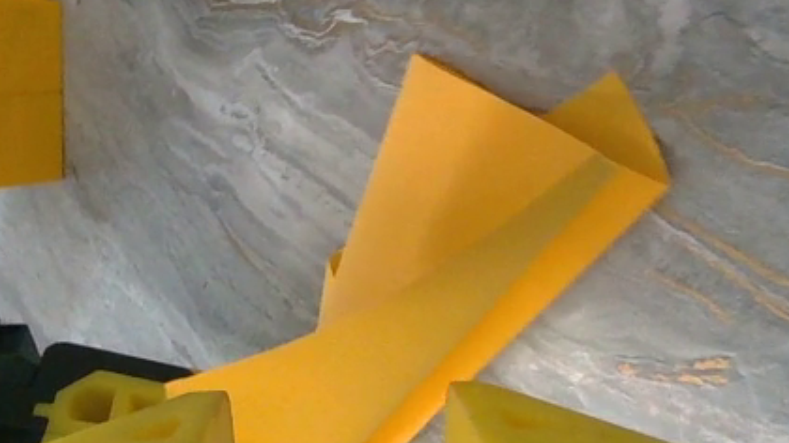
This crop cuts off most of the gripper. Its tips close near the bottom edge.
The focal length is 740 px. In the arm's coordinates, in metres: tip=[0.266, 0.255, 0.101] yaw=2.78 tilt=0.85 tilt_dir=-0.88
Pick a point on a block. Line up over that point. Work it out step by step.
Block: pixel (14, 134)
Where the gripper would land: (620, 291)
Offset right in the image ≈ -0.240 m
Offset up in the image ≈ 0.031 m
Image right, in the arm's axes = (cos(yaw), sin(yaw)) = (cos(2.78), sin(2.78)) = (-0.935, 0.354)
Image up, in the arm's axes = (-sin(yaw), cos(yaw)) = (-0.354, -0.935)
Move = offset right × image right + offset up × image up = -0.240 × (-0.935, 0.354) + 0.031 × (-0.354, -0.935) = (0.213, -0.114) m
New position = tip + move = (0.266, 0.255) + (0.213, -0.114) = (0.479, 0.141) m
Length of the move = √(0.213² + (-0.114)²) = 0.242 m
Lined up already (within 0.02 m)? 0.242 ≥ 0.02, so no
